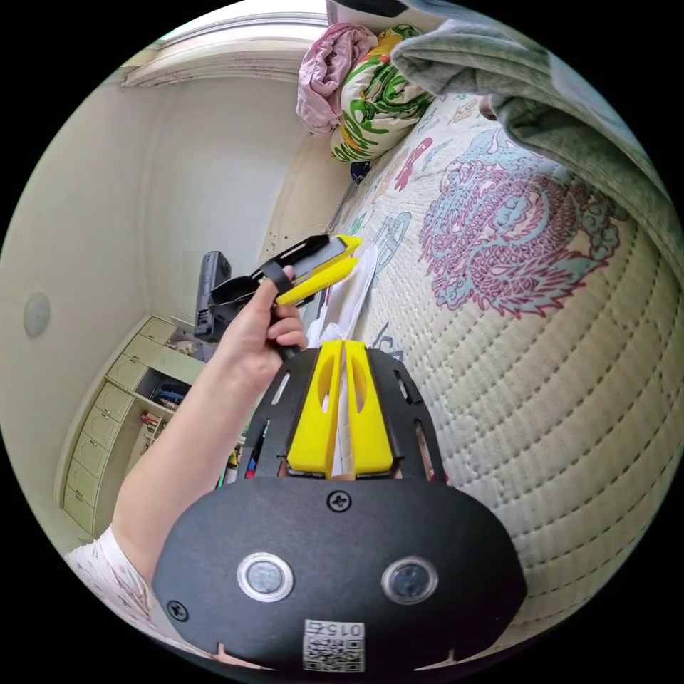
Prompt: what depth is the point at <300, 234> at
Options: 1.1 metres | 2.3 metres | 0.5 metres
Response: 2.3 metres

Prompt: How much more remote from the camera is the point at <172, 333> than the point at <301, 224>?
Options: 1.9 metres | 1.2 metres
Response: 1.2 metres

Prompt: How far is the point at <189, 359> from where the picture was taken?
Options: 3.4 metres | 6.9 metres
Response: 3.4 metres

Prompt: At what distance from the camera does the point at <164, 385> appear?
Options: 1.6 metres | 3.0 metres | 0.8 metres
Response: 3.0 metres

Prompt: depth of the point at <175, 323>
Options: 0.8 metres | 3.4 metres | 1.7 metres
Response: 3.4 metres

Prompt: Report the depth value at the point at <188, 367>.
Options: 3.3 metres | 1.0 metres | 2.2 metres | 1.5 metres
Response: 3.3 metres

